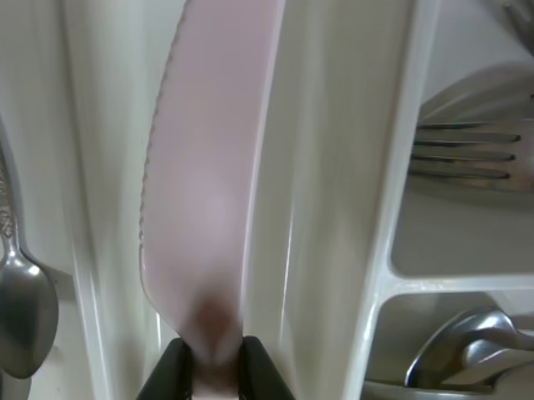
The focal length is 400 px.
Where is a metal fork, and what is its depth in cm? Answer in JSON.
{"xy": [526, 155], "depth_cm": 14.2}
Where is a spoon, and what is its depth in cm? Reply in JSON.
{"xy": [21, 312], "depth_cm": 15.6}
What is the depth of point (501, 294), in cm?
17.2
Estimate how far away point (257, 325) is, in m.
0.17
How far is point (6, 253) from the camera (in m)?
0.16
